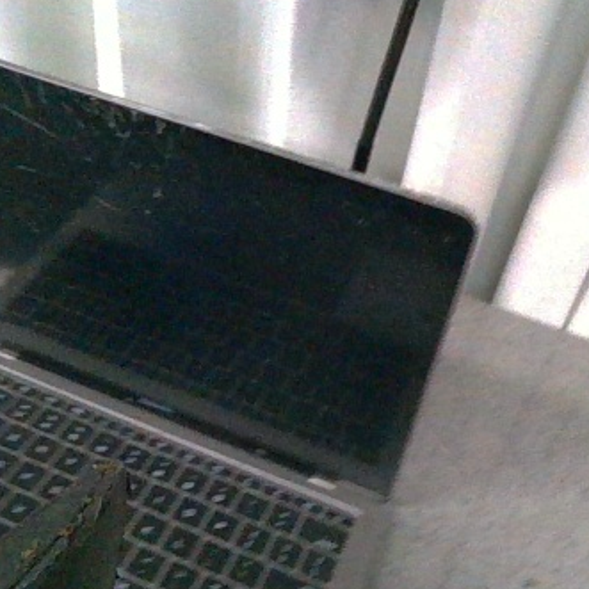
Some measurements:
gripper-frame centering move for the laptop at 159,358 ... 12 centimetres left / 15 centimetres down
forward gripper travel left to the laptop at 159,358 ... 26 centimetres
